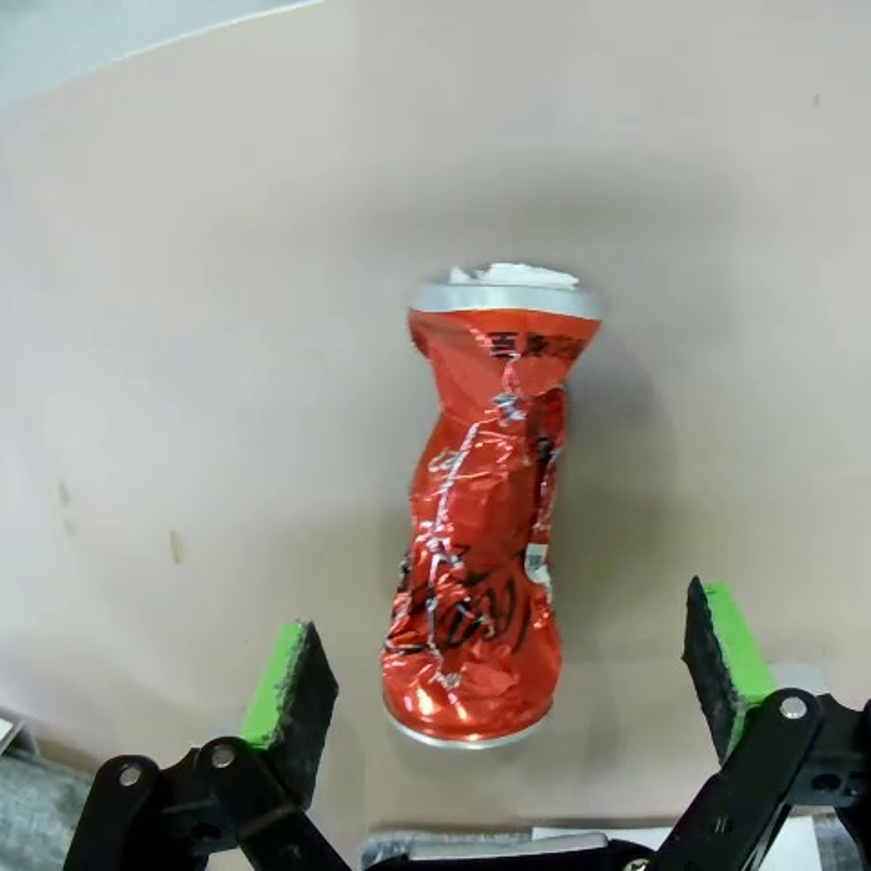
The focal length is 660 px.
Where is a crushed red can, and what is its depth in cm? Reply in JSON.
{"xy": [472, 657], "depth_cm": 16.4}
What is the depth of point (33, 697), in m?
0.26
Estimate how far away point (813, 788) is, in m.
0.09
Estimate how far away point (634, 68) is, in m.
0.17
